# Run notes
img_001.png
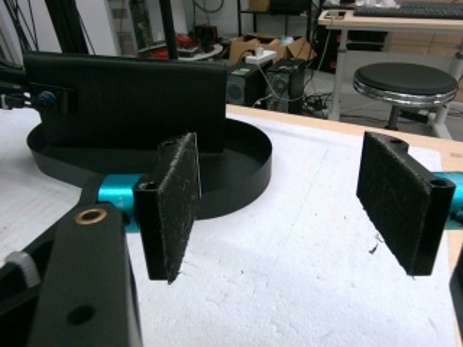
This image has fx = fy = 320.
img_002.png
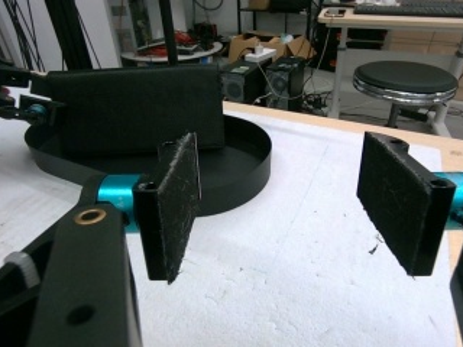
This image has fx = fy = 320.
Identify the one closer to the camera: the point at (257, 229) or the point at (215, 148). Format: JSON {"result": "point at (257, 229)"}
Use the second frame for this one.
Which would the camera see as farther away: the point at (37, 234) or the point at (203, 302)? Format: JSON {"result": "point at (37, 234)"}
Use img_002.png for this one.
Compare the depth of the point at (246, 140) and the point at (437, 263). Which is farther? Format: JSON {"result": "point at (246, 140)"}
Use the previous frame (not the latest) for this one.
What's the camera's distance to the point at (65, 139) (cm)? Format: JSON {"result_cm": 35.0}
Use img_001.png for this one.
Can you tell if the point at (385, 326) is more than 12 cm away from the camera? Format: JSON {"result": true}
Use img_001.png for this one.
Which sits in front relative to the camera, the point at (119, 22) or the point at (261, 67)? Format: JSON {"result": "point at (261, 67)"}
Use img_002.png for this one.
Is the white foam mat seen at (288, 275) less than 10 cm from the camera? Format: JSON {"result": false}
